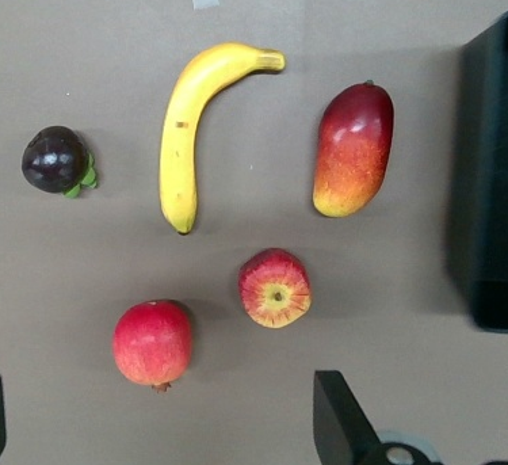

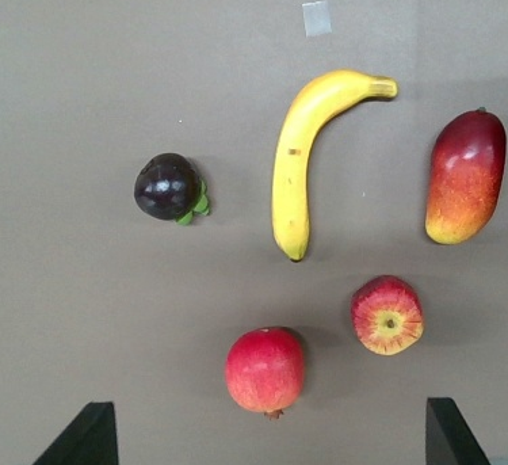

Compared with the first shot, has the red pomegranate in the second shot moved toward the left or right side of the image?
right

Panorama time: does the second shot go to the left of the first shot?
yes

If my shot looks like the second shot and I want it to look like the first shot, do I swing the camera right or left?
right

